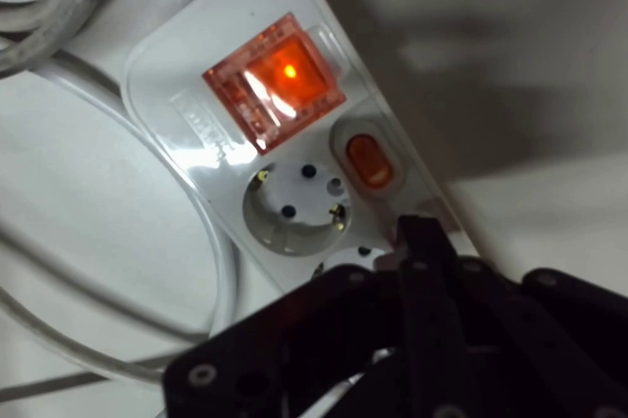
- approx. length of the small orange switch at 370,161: 2.2cm
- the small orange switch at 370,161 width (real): 1.2cm
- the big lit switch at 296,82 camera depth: 14.8cm
